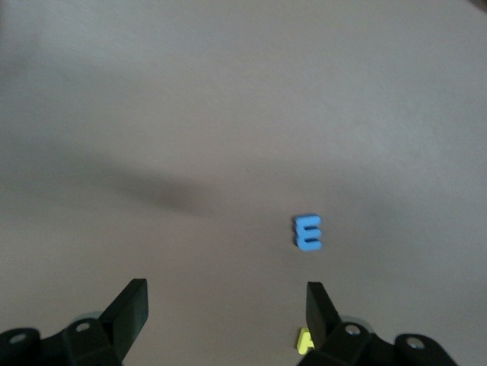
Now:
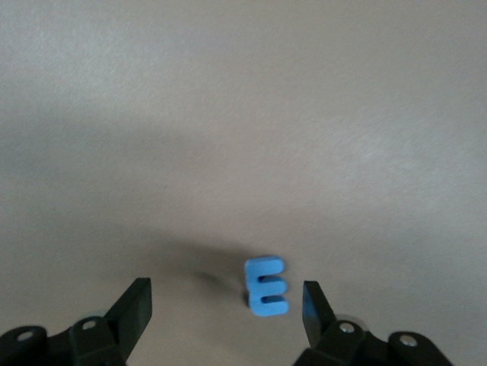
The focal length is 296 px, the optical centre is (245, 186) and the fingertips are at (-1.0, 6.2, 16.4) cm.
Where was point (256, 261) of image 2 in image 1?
[302, 217]
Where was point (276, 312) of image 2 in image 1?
[315, 248]
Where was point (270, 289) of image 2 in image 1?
[311, 234]
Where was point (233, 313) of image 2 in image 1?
[286, 249]
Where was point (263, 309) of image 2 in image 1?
[306, 246]
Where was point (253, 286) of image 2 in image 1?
[300, 232]
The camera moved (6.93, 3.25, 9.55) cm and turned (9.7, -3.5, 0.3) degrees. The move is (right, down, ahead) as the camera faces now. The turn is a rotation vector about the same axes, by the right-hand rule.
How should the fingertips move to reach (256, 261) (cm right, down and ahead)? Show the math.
Same point in image 1: (302, 217)
Lens distortion: small
Without the rotation = (302, 217) rotated by (-9.7, 3.5, -0.3) degrees = (324, 270)
Shift in x = 324 - 256 = 68 px
Pixels from centre = 324 - 245 = 79 px
Depth = (focal length * move right - pixels from centre * move ahead) / shift = (296 * 6.93 - 79 * 9.55) / 68 = (2051.28 - 754.45) / 68 = 1296.83 / 68 = 19.1 cm
Right of the camera = (x - centre x) * depth / focal length = (256 - 245) * 19.1 / 296 = 0.7 cm
Down from the camera = (y - centre y) * depth / focal length = (261 - 186) * 19.1 / 296 = 4.8 cm
From the fingertips = (right, down, depth) - fingertips = (0.7, 4.8, 19.1) - (-1.0, 6.2, 16.4) = (1.7, -1.4, 2.7) cm
If I closed now, would that point be between the fingertips? no
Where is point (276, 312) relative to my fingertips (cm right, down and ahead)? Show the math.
Same point in image 1: (315, 248)
Lens distortion: small
Without the rotation = (315, 248) rotated by (-9.7, 3.5, -0.3) degrees = (339, 304)
Shift in x = 339 - 276 = 63 px
Pixels from centre = 339 - 245 = 94 px
Depth = (focal length * move right - pixels from centre * move ahead) / shift = (296 * 6.93 - 94 * 9.55) / 63 = (2051.28 - 897.7) / 63 = 1153.58 / 63 = 18.3 cm
Right of the camera = (x - centre x) * depth / focal length = (276 - 245) * 18.3 / 296 = 1.9 cm
Down from the camera = (y - centre y) * depth / focal length = (312 - 186) * 18.3 / 296 = 7.8 cm
From the fingertips = (right, down, depth) - fingertips = (1.9, 7.8, 18.3) - (-1.0, 6.2, 16.4) = (2.9, 1.6, 1.9) cm
If I closed now, would that point be between the fingertips? no
